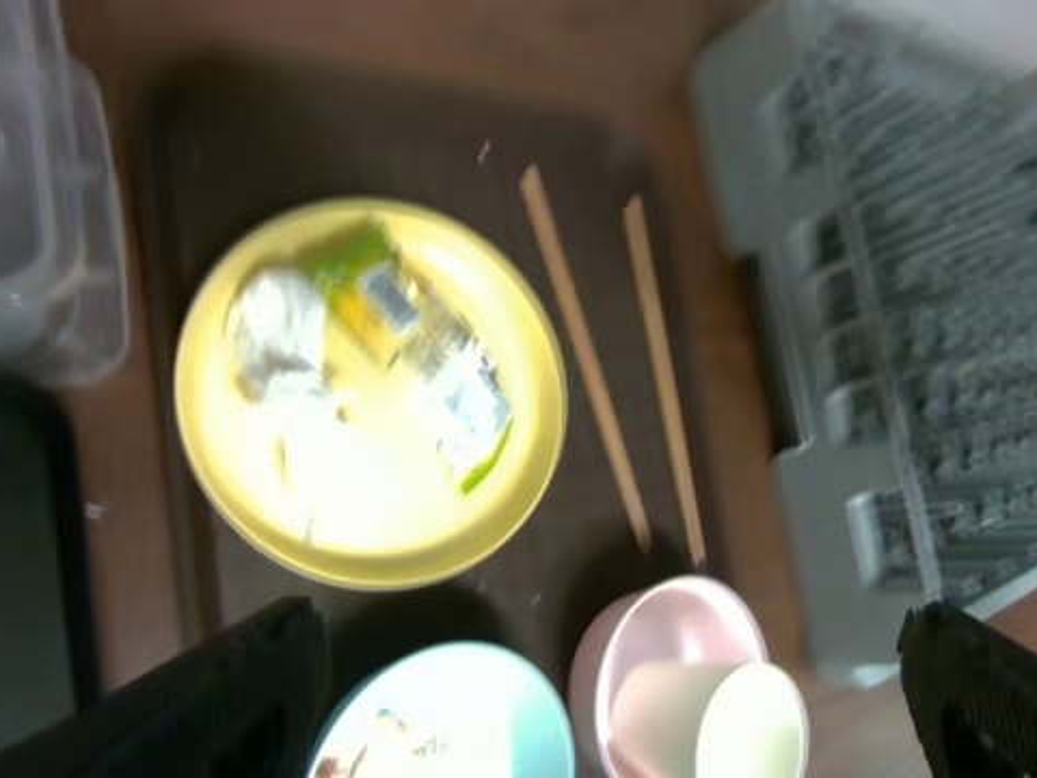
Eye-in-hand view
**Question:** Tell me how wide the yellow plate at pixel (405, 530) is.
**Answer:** About 18.3 cm.

